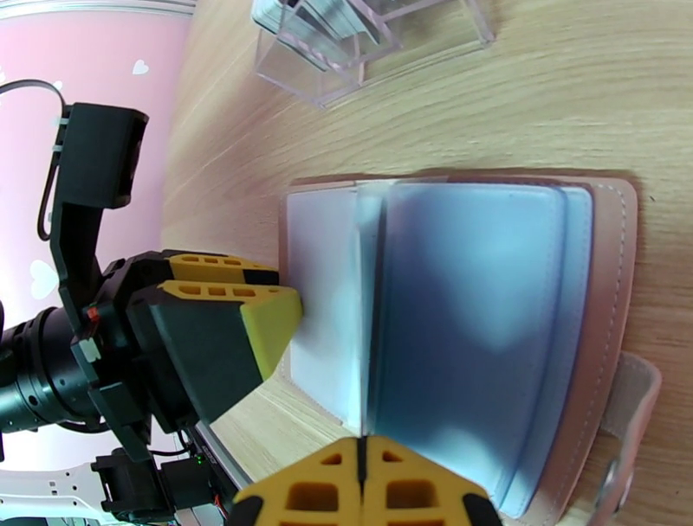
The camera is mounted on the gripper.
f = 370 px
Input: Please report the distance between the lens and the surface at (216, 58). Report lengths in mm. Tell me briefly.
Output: From the lens, the surface at (216, 58) is about 318 mm away.
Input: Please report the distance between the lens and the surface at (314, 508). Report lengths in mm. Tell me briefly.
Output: From the lens, the surface at (314, 508) is about 70 mm away.
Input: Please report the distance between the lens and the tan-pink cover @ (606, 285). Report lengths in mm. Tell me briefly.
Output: From the lens, the tan-pink cover @ (606, 285) is about 74 mm away.
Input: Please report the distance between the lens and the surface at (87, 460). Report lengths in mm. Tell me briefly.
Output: From the lens, the surface at (87, 460) is about 472 mm away.
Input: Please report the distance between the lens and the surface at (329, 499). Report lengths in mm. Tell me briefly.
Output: From the lens, the surface at (329, 499) is about 69 mm away.
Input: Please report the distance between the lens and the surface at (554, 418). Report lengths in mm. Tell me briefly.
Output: From the lens, the surface at (554, 418) is about 81 mm away.
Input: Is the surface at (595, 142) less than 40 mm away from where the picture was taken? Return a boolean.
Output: False
